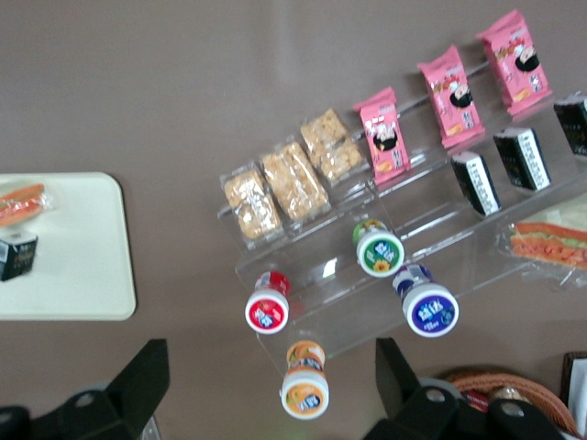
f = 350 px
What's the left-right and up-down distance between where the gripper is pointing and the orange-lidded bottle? 19 millimeters to the right, 163 millimeters down
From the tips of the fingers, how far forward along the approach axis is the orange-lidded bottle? 221 millimeters
